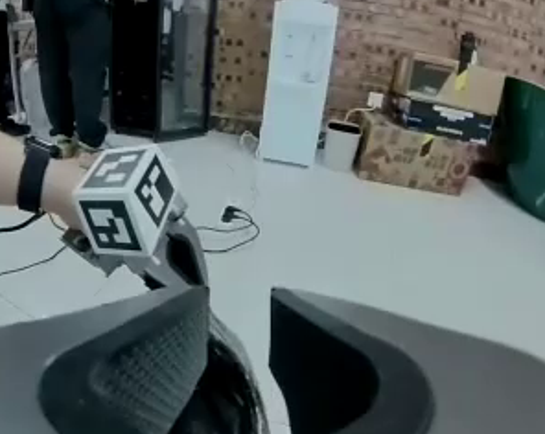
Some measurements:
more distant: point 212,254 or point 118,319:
Point 212,254
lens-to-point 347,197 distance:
1.31 m
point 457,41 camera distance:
1.37 m
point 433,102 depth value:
1.26 m
